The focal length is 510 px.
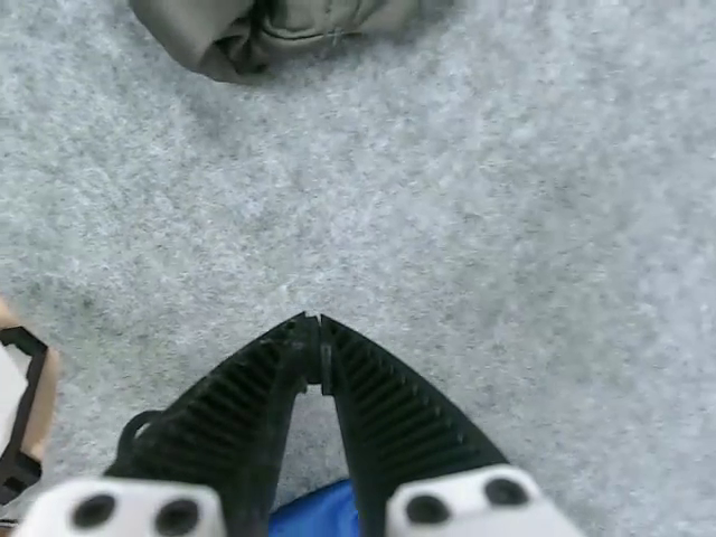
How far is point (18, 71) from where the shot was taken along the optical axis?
0.17 metres

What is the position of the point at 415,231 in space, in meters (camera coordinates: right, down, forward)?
(0.027, -0.013, 0.217)

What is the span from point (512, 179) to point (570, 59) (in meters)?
0.05

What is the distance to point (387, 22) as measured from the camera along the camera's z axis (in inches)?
7.22

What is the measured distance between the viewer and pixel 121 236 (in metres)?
0.20

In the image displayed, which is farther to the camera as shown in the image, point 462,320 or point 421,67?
point 462,320

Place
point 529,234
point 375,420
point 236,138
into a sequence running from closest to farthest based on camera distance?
point 375,420 → point 236,138 → point 529,234

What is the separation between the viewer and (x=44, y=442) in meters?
0.22

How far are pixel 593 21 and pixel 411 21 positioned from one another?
73mm

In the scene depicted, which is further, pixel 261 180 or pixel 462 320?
pixel 462 320

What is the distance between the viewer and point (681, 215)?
0.781 ft

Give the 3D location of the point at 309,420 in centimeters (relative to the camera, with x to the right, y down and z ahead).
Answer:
(-2.0, 7.6, 24.5)

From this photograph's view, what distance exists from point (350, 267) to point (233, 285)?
5.0 centimetres

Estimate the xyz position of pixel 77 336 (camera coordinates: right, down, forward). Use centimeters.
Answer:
(-11.1, 3.0, 20.7)

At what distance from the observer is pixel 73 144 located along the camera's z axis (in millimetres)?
181

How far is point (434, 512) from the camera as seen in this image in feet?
0.25

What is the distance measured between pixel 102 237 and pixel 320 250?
84mm

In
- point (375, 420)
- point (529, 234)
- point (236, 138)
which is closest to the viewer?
point (375, 420)

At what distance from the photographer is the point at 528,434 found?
0.900 ft

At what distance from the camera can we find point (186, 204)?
19.5 cm

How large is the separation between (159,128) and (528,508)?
0.17 meters

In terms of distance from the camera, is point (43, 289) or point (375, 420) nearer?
point (375, 420)

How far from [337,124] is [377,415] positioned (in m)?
0.12
